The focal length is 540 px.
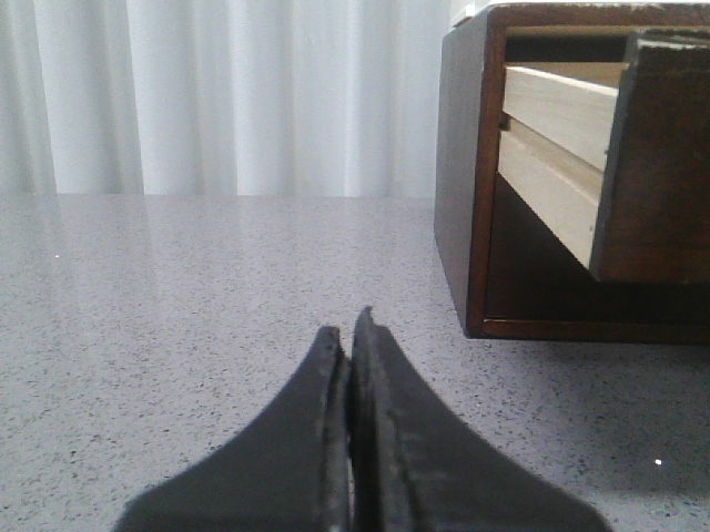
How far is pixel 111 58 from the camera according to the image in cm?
75.3

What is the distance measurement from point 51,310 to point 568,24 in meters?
0.409

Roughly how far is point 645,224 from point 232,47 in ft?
2.182

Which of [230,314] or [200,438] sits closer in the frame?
[200,438]

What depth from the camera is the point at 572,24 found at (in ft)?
1.014

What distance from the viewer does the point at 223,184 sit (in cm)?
80.1

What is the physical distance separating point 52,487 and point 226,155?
1.949 ft

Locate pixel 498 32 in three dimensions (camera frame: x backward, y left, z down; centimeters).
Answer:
(-31.7, -8.3, -12.1)

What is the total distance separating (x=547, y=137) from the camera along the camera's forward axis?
251mm

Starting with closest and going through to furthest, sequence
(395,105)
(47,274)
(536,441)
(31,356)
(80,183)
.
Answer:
(536,441), (31,356), (47,274), (395,105), (80,183)

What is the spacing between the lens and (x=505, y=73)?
0.323 meters

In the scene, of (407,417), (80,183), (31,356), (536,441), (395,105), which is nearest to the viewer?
(407,417)

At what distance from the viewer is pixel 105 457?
0.260 metres

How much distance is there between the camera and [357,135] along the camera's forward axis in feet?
2.520

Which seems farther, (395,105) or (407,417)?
(395,105)

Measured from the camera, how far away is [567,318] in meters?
0.364

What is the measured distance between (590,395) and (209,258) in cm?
36.4

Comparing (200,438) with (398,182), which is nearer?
(200,438)

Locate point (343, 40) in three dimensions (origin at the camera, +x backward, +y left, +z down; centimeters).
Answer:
(-72.7, 1.7, -26.8)

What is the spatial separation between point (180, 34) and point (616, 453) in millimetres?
702

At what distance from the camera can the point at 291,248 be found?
1.857 feet

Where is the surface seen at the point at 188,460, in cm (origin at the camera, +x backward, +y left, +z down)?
(-25.8, 7.9, 10.3)

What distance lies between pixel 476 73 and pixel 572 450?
22.5 centimetres
